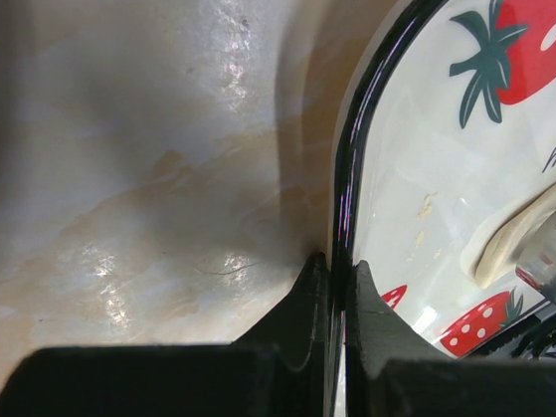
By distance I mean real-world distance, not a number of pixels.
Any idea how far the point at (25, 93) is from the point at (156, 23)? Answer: Approx. 2.4 cm.
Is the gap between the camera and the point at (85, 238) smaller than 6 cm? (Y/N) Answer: N.
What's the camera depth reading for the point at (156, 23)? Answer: Approx. 7.7 cm.
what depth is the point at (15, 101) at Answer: Approx. 7.5 cm.
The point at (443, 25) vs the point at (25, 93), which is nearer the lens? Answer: The point at (25, 93).
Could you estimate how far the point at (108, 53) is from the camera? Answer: Approx. 7.7 cm.
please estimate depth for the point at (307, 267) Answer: Approx. 13.4 cm.
